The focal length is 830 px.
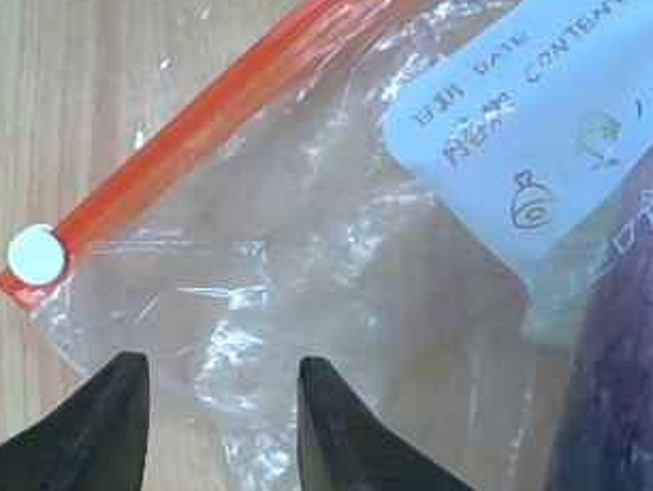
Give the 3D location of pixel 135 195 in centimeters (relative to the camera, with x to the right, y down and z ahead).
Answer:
(-5.4, -1.4, 23.2)

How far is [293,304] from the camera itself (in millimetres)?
257

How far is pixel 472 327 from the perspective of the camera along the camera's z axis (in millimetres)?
252

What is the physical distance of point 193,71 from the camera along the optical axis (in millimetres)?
269

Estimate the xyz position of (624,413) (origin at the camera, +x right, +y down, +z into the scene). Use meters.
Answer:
(0.056, 0.032, 0.161)

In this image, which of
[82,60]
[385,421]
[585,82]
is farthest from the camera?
[82,60]

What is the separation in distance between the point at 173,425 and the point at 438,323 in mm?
88

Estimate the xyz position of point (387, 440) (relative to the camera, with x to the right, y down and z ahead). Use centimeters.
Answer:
(0.7, 2.4, 10.4)

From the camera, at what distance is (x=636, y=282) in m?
0.163

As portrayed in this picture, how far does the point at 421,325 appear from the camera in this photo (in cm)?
25.4

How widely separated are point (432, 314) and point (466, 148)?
0.084 metres

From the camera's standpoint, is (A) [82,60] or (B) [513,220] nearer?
(B) [513,220]

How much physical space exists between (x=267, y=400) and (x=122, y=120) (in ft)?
0.336

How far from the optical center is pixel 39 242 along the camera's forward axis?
0.740 ft

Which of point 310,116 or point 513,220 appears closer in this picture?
point 513,220

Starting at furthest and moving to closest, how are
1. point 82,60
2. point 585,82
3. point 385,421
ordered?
point 82,60
point 385,421
point 585,82

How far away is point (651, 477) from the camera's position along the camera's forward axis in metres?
0.157

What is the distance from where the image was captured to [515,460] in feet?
0.814

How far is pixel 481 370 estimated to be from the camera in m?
0.251

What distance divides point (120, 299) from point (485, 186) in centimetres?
12.9

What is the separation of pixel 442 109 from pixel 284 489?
0.131m

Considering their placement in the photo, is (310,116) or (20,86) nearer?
(310,116)

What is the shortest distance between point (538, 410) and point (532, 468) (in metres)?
0.017
